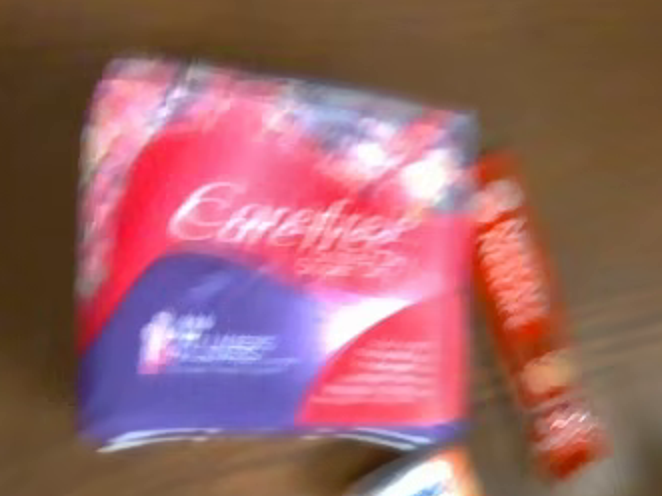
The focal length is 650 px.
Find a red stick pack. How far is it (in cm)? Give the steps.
Position in the image: (513, 273)
Opposite edges: (478, 170), (577, 468)
Size in the image = sqrt((577 - 478)^2 + (468 - 170)^2) = 314 px
Actual size ≈ 15.2 cm
Depth = focal length * actual size / size in the image = 650 * 15.2 / 314 = 31.5 cm
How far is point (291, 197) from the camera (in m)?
0.219
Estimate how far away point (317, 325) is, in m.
0.223
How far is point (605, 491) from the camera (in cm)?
33.4
